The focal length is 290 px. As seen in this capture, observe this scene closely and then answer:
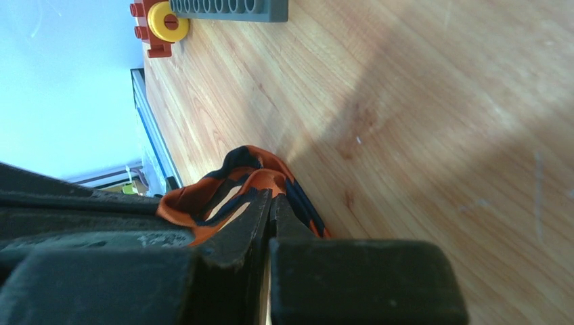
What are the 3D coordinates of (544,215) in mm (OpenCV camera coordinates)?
(60, 13, 66)

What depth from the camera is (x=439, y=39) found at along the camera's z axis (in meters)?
0.075

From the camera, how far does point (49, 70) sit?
42.8 cm

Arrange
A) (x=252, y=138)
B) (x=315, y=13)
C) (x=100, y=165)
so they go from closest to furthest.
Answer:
1. (x=315, y=13)
2. (x=252, y=138)
3. (x=100, y=165)

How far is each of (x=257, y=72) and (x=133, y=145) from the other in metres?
0.599

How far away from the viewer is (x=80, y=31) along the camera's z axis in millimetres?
404

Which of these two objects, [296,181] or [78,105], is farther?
[78,105]

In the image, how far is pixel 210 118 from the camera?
234mm

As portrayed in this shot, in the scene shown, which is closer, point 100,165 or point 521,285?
point 521,285

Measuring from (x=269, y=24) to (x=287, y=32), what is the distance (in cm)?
1.5

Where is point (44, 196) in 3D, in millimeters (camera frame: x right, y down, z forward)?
(-91, 13, 109)

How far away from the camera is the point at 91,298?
30 mm

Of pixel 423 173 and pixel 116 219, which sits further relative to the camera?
pixel 116 219

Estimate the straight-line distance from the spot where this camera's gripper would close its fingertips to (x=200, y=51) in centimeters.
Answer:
13.2

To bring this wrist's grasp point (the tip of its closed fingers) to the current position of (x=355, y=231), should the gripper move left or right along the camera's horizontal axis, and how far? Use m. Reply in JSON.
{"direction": "right", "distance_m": 0.036}

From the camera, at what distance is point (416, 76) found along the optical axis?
8.3 centimetres

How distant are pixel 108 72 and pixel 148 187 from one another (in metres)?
0.316

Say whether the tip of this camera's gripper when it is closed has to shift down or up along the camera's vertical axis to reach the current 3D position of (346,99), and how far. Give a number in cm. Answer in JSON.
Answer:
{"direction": "up", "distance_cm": 4.1}

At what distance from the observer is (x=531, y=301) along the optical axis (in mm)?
73

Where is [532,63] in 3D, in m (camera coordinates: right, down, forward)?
(0.053, -0.020, 0.061)

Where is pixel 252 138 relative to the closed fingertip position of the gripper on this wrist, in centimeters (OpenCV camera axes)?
(-1.4, -3.2, 3.1)

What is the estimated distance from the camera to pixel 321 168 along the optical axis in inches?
5.12

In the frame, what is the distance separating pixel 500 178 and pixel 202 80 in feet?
0.680

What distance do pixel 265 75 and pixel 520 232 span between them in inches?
4.74

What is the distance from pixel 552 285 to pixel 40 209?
15.9 cm

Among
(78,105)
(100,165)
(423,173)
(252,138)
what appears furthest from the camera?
(100,165)

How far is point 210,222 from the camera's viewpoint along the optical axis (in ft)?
0.431
